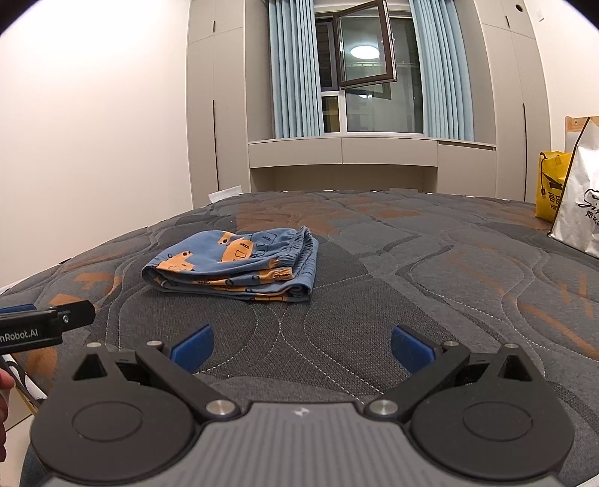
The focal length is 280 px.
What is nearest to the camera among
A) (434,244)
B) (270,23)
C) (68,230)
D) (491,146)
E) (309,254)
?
(309,254)

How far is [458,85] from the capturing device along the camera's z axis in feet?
5.642

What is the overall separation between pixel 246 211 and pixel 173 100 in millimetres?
1542

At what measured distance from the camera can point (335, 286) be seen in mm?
349

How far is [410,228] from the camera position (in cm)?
61.7

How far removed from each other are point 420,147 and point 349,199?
96.9 cm

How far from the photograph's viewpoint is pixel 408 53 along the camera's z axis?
1.997m

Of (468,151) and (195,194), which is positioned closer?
(468,151)

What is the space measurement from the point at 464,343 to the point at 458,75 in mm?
2474

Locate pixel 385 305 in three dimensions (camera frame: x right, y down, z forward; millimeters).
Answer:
(89, 51, 291)

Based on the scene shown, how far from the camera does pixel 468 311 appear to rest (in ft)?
0.878

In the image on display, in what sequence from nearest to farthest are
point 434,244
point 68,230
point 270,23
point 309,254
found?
1. point 309,254
2. point 434,244
3. point 68,230
4. point 270,23

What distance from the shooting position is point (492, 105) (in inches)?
55.14

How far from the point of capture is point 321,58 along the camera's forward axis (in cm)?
211.0

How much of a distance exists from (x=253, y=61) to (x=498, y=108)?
6.206 ft

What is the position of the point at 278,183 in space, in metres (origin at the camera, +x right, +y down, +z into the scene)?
(-0.204, -0.610, 2.197)

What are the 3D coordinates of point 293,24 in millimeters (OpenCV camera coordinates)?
(-88, -2101, 1827)

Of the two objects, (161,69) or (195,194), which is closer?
(161,69)

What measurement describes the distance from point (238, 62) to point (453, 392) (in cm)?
227.2

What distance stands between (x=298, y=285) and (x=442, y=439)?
27.1cm

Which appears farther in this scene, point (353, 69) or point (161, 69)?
point (353, 69)

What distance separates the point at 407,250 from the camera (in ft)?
1.549

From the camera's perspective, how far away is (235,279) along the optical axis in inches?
12.46
